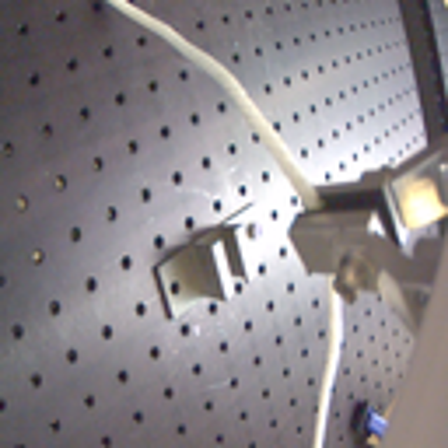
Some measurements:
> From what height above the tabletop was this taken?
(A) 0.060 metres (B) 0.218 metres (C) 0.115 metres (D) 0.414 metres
B
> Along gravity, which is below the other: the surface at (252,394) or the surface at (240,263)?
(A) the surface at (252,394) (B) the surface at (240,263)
A
